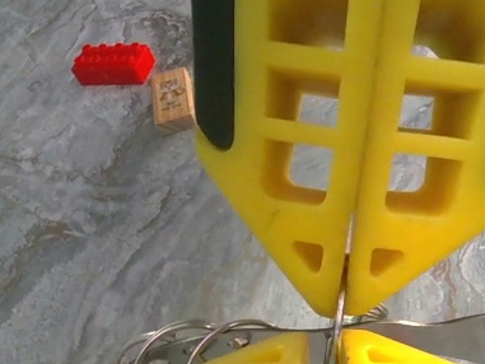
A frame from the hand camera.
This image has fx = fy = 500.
Input: Would moving the gripper left take it toward the tan block at (172, 98)?
(1) No
(2) Yes
Output: 2
Input: Would the red block at (113, 63) be too far for the gripper if its fingertips can move just 190 mm?
(1) Yes
(2) No
Output: 1
